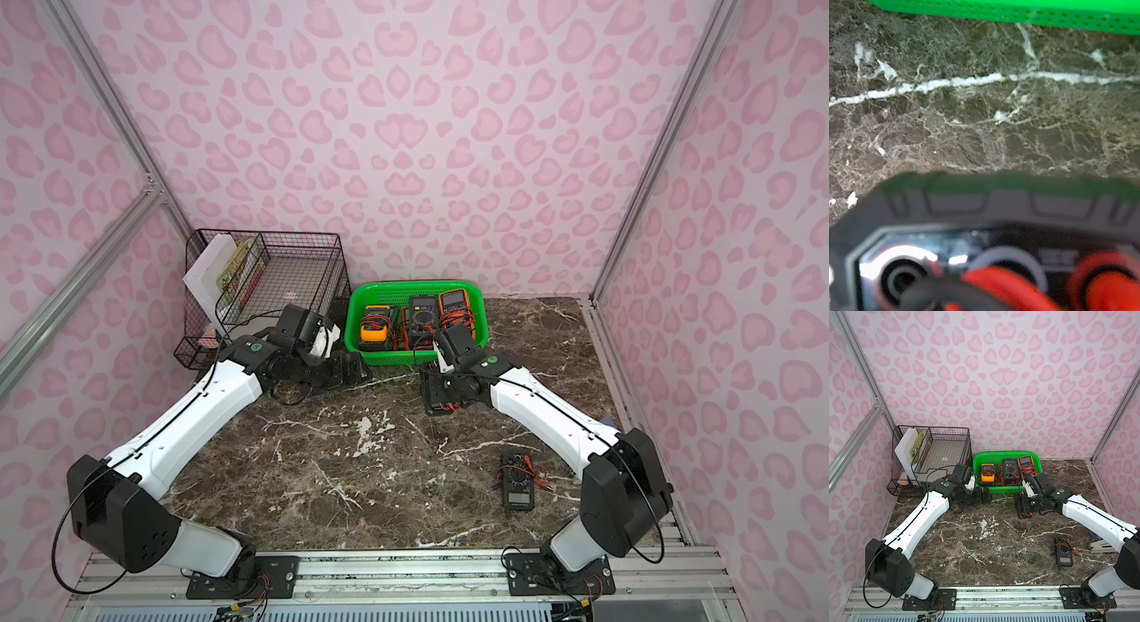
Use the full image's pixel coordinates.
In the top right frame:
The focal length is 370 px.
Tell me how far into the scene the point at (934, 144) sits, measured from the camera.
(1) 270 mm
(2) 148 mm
1
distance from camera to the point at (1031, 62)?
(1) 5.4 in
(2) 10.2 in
2
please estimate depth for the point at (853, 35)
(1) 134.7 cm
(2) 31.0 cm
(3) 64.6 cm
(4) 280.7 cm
2
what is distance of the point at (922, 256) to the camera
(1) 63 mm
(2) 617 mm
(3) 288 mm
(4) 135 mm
1
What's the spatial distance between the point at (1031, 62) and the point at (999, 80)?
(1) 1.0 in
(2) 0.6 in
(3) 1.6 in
1
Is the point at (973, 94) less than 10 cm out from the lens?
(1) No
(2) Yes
1
